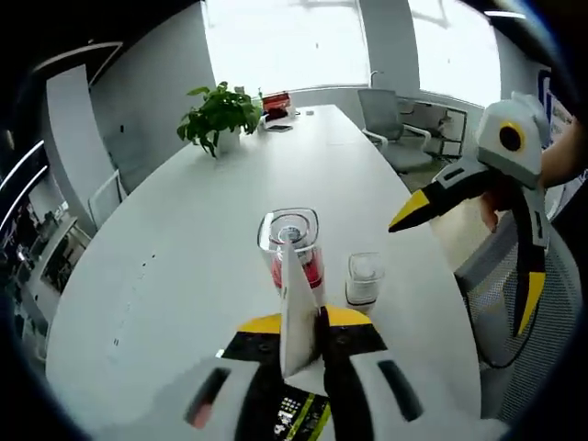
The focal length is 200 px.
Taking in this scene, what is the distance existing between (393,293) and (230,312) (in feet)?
0.77

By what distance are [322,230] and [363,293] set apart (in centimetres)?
21.0

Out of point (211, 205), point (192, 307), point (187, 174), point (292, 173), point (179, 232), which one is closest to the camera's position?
point (192, 307)

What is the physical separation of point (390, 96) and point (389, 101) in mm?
63

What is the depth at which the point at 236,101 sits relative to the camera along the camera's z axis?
677 mm

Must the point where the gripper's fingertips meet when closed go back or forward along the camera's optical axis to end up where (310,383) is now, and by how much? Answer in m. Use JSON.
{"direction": "forward", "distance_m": 0.039}

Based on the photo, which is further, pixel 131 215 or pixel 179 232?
pixel 131 215

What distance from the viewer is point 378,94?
1287 millimetres

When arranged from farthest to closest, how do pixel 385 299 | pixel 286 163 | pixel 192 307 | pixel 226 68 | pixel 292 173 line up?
pixel 226 68, pixel 286 163, pixel 292 173, pixel 192 307, pixel 385 299

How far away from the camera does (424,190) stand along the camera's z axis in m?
0.16

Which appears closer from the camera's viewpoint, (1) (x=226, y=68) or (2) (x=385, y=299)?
(2) (x=385, y=299)

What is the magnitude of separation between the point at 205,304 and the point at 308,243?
0.785ft

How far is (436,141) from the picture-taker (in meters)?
1.93

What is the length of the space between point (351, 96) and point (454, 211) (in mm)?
1651

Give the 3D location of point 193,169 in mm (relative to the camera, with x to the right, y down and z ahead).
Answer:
(-455, -219, 741)

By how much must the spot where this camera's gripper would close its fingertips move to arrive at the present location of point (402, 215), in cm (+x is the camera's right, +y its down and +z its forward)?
(10.0, -5.4, 3.6)

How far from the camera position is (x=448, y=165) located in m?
0.15

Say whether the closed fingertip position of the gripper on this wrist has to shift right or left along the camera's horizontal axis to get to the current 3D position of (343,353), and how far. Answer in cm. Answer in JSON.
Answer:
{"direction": "right", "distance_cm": 2.0}

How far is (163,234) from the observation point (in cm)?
41.5

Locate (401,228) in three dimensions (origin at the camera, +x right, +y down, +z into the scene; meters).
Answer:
(0.098, 0.008, 0.163)

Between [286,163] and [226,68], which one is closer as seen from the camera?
[286,163]

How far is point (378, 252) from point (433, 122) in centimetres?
226.6

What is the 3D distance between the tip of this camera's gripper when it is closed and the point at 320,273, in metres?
0.03

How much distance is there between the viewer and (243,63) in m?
1.63

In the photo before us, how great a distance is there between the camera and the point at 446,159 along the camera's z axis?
76.98 inches

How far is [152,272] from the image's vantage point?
321 mm

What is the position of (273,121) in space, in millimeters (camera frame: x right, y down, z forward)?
(-166, -672, 1205)
